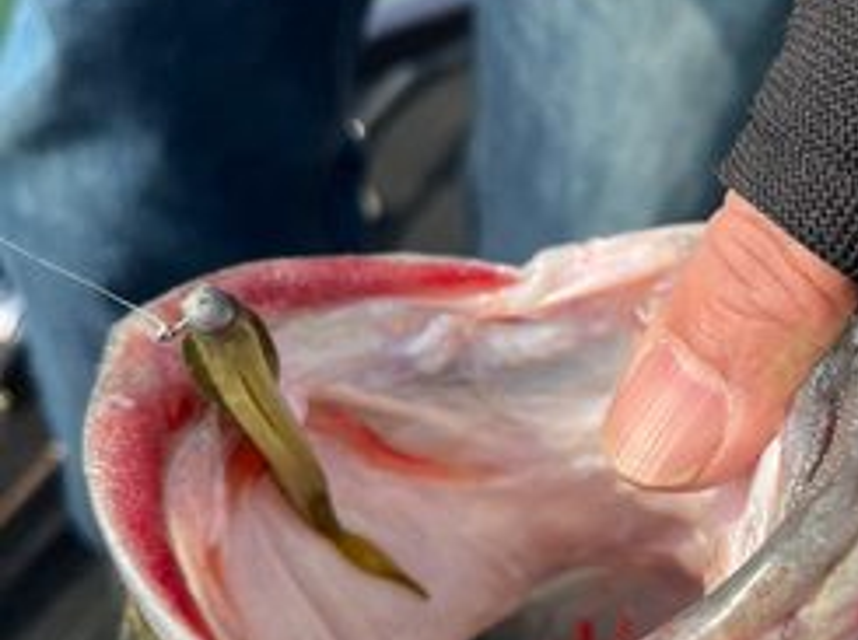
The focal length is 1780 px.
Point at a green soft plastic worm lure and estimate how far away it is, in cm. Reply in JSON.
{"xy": [267, 417], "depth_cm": 28.4}
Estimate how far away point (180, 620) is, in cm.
26.0
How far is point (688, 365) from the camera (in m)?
0.274
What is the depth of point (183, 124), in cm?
40.7
